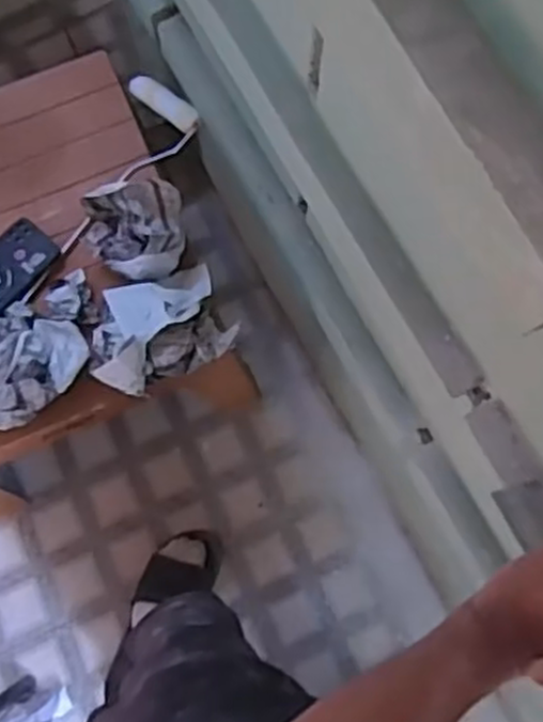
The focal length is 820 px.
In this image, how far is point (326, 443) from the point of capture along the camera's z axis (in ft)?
4.920

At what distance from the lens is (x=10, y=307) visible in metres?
1.014

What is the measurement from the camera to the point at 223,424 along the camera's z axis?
1486mm

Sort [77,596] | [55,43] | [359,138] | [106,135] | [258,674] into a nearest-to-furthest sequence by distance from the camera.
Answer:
[359,138] → [258,674] → [106,135] → [55,43] → [77,596]

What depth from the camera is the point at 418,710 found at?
18.56 inches

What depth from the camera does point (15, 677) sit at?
4.659 feet

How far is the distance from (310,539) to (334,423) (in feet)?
0.674

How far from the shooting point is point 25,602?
144.8 cm

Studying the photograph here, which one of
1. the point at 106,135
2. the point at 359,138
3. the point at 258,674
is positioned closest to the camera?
the point at 359,138

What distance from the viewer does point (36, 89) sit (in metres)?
1.085

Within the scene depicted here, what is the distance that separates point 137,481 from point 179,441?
0.102 meters

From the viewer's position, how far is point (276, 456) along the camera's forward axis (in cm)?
149.8

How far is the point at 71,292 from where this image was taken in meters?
1.016

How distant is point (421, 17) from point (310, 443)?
1152mm

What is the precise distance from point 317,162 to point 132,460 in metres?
0.924

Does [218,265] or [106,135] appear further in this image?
[218,265]

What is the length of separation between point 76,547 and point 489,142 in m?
1.240

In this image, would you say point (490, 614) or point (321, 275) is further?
point (321, 275)

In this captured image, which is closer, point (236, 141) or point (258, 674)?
point (258, 674)

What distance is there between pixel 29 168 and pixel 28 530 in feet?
2.206

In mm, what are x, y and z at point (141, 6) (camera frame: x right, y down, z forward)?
(-177, -481, 1080)

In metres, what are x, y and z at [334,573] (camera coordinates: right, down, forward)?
(0.108, 0.360, 1.445)

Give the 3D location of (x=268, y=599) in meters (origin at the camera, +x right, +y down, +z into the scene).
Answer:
(-0.004, 0.405, 1.450)
